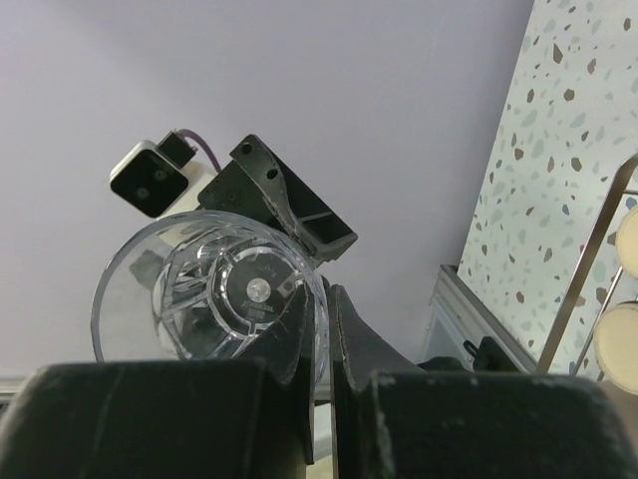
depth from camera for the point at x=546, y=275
Estimated at 0.512 m.
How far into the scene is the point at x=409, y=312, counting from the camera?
Roughly 0.822 m from the viewpoint.
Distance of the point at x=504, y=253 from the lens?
Approximately 0.600 m.
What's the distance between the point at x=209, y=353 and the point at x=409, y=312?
Roughly 0.710 m in a straight line.
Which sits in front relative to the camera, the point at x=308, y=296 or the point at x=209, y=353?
The point at x=308, y=296, it seems.
